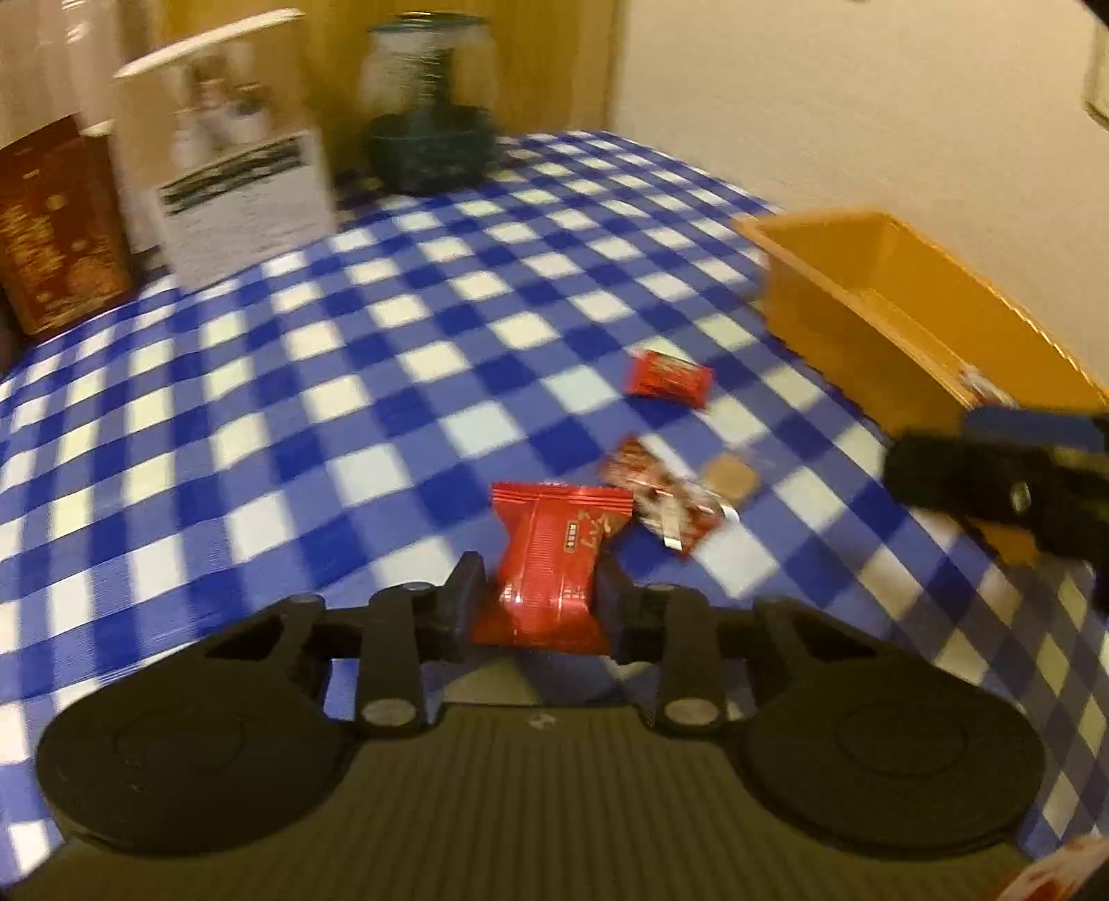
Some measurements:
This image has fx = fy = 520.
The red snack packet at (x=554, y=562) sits one hundred forty-seven millimetres from the camera.
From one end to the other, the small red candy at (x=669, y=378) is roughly forty-one millimetres.
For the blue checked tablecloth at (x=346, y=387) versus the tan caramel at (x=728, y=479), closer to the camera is the tan caramel.
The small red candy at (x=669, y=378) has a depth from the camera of two hundred forty-five millimetres.
